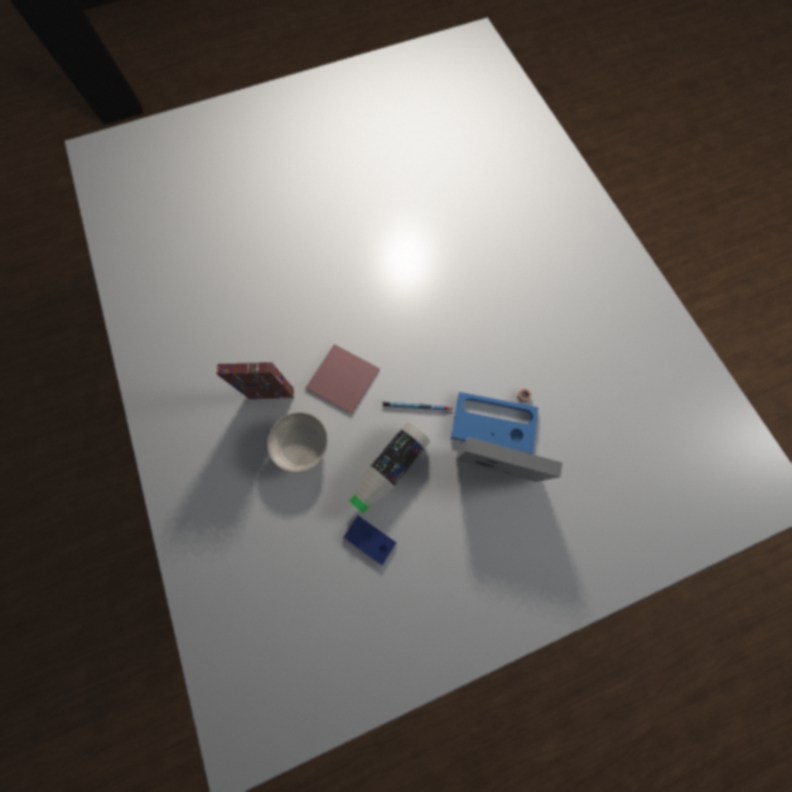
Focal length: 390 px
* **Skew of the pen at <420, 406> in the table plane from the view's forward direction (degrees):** 86 degrees
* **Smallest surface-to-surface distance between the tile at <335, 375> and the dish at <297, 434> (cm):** 4.5 centimetres
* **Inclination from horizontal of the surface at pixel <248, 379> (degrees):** 89 degrees
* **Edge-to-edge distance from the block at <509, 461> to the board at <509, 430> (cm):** 1.2 centimetres
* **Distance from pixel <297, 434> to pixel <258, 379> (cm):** 11.8 centimetres
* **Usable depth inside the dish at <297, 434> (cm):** 3.1 centimetres
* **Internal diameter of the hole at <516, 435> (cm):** 2.2 centimetres
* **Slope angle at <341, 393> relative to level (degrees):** 0 degrees
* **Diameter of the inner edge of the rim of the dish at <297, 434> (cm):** 8.9 centimetres
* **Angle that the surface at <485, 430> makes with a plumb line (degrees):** 89 degrees
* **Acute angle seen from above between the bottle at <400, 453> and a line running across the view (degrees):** 51 degrees
